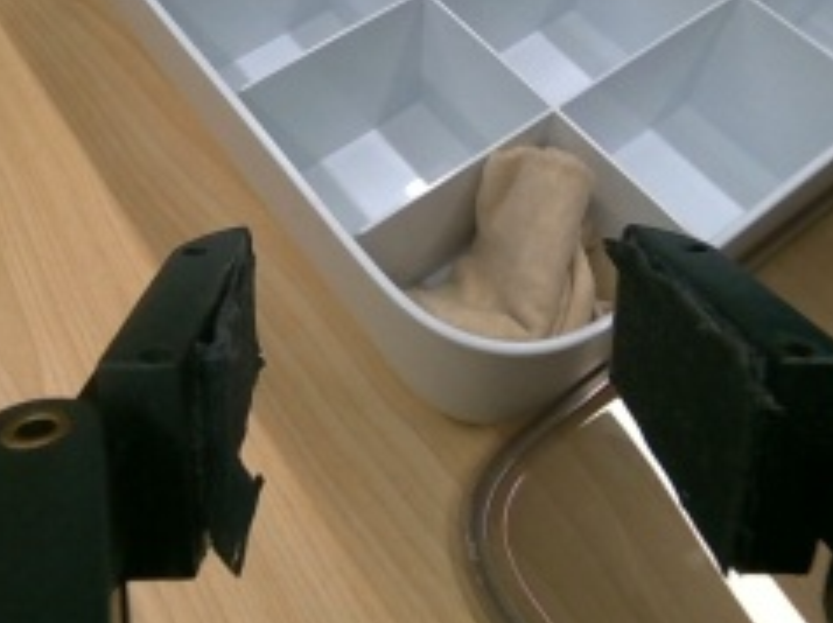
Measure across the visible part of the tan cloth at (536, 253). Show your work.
True size ≈ 3.8 cm
Edges: (477, 220), (592, 286)
Apparent size = √((592 - 477)² + (286 - 220)²) = 133 px
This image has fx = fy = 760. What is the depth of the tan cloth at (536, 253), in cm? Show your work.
Depth = focal length × true size / apparent size = 760 × 3.8 / 133 = 21.7 cm
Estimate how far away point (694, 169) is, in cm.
27.2
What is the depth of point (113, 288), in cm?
26.3
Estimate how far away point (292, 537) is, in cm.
22.1
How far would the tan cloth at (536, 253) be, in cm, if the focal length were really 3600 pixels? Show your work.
Depth = focal length × true size / apparent size = 3600 × 3.8 / 133 = 102.9 cm
